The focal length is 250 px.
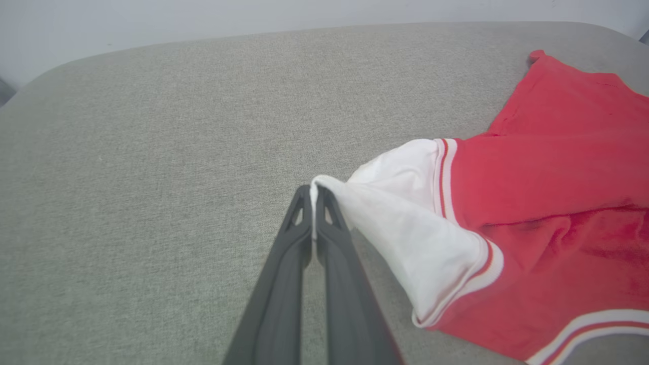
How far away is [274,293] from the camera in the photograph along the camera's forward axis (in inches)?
2.39

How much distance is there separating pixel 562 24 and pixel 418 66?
15.83 inches

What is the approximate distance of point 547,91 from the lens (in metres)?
0.268

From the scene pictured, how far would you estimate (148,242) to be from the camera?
16.8cm

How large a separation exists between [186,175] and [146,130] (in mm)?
78

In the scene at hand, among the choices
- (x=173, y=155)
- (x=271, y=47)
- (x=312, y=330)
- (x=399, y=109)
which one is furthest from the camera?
(x=271, y=47)

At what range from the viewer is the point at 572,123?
0.236 m

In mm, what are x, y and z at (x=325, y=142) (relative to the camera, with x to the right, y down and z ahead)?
(1, -29, 224)

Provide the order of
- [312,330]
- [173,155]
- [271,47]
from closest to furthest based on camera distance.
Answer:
[312,330]
[173,155]
[271,47]

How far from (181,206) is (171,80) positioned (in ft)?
0.601

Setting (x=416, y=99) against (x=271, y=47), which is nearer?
(x=416, y=99)

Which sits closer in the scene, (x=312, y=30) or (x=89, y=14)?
(x=312, y=30)

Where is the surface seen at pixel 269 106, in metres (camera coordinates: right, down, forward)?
(-0.056, -0.069, 0.253)

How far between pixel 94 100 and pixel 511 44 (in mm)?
553

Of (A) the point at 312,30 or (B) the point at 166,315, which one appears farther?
(A) the point at 312,30

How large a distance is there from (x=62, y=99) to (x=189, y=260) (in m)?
0.288

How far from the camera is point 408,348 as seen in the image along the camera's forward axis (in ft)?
0.468

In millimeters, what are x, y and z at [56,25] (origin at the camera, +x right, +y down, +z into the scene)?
(-555, -308, 471)

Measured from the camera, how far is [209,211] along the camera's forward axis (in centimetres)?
18.2

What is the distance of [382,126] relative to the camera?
23.6cm

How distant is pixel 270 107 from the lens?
25.2cm

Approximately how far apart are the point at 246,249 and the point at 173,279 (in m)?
0.049

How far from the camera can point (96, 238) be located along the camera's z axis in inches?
6.65
